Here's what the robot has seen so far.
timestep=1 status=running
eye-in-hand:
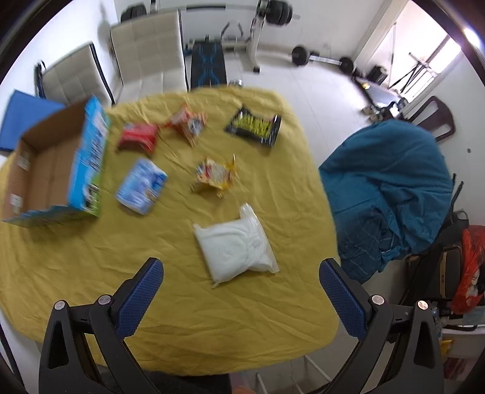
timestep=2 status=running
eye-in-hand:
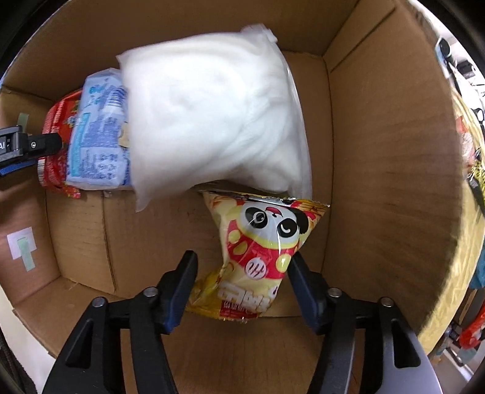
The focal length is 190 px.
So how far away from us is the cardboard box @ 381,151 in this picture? About 0.084 m
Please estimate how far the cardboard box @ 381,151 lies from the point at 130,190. About 0.156 m
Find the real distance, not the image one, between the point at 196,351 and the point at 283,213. About 0.119 m
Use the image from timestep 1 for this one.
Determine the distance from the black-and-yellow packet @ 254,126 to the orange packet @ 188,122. About 0.140 m
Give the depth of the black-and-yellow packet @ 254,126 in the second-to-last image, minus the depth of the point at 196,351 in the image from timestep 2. 0.278 m
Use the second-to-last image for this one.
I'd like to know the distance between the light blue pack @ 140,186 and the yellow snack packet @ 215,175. About 0.148 m
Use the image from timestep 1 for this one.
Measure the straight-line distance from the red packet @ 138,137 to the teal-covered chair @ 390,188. About 0.871 m
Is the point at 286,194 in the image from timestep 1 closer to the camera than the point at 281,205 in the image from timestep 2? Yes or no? No
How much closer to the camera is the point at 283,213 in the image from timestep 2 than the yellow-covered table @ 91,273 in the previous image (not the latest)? 0.192 m
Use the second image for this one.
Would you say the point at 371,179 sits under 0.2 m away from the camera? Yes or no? Yes
